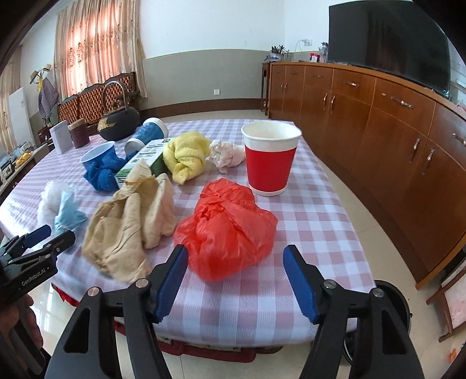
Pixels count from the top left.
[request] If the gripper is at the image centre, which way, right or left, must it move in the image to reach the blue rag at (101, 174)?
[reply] left
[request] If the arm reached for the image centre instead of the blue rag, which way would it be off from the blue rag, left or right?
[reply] right
